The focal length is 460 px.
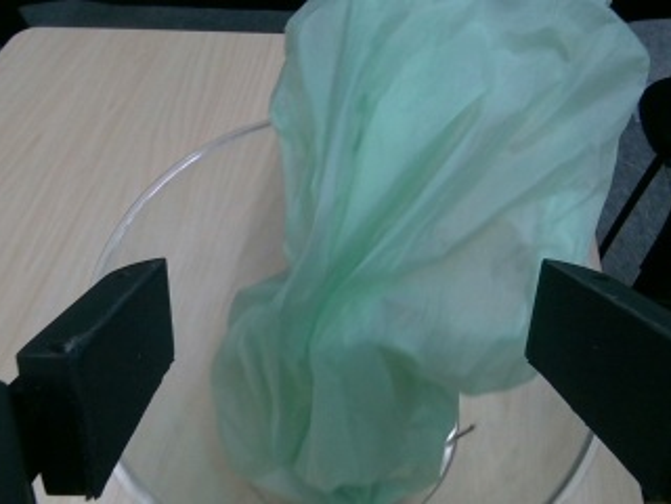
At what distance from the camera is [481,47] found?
0.513ft

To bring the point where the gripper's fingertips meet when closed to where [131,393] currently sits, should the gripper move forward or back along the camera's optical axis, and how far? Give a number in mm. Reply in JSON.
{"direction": "back", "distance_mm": 34}

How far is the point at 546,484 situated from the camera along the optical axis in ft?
0.844

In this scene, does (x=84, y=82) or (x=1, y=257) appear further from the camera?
(x=84, y=82)

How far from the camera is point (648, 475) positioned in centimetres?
7.4

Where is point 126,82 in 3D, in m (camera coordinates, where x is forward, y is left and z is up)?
(0.455, 0.215, 0.174)

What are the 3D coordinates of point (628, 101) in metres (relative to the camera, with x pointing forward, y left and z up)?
(0.161, -0.100, 0.052)

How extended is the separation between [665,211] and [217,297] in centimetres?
123.2

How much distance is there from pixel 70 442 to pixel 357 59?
139mm

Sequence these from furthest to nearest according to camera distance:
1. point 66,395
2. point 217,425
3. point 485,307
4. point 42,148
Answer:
point 42,148, point 217,425, point 485,307, point 66,395

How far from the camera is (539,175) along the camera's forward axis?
0.510ft

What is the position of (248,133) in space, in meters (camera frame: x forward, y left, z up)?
(0.411, 0.080, 0.108)

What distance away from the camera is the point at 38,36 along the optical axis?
1.658ft

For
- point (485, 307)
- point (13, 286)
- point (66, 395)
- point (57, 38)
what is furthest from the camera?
point (57, 38)

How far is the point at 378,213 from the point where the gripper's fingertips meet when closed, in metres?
0.043

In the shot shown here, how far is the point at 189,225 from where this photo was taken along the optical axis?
0.358 meters

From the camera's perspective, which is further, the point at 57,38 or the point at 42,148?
the point at 57,38

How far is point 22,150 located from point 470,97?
429 mm

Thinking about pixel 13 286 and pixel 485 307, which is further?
pixel 13 286

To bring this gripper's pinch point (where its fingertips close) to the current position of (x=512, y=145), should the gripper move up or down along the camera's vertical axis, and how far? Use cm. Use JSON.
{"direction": "up", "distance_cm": 4.3}

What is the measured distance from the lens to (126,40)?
19.40 inches

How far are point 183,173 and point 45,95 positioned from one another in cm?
20.1

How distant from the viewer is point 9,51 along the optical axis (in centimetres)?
49.3

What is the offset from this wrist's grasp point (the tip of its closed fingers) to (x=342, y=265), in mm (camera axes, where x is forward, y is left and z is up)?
(36, 1, 3)

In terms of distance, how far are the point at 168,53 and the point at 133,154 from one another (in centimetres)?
14.6

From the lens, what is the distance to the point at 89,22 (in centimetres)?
163.0

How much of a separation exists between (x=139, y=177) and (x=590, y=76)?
34.5cm
